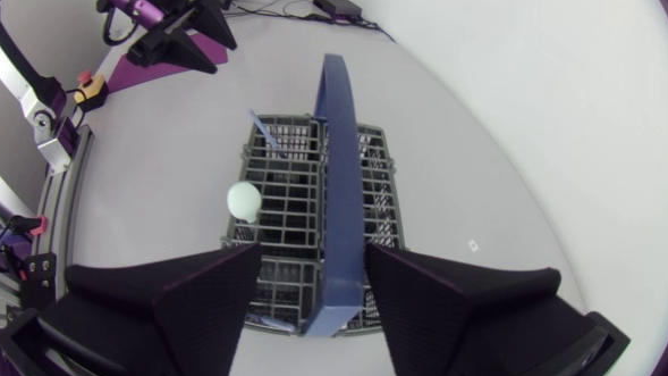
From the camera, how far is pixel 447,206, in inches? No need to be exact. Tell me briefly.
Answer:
The camera is separated from pixel 447,206 by 16 inches.
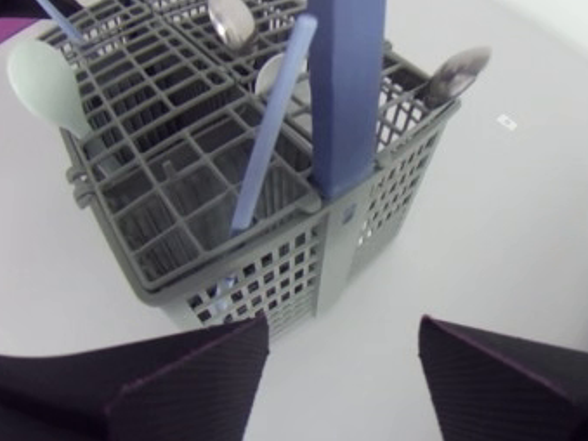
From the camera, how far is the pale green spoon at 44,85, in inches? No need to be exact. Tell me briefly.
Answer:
The camera is separated from the pale green spoon at 44,85 by 4 inches.
